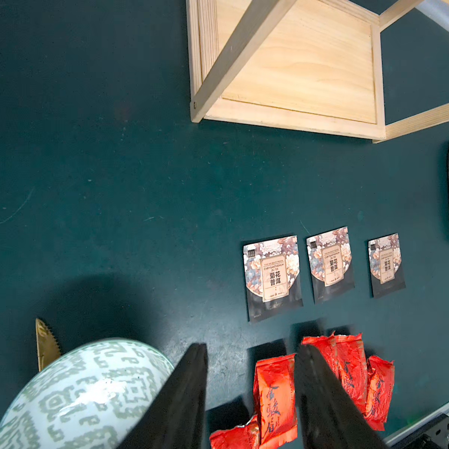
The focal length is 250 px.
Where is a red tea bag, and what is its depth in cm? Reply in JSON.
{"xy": [238, 435], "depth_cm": 26.4}
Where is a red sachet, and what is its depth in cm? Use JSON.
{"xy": [273, 387], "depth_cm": 28.6}
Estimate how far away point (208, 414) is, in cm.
27.1
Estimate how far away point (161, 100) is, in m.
0.257
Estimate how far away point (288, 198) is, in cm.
32.8
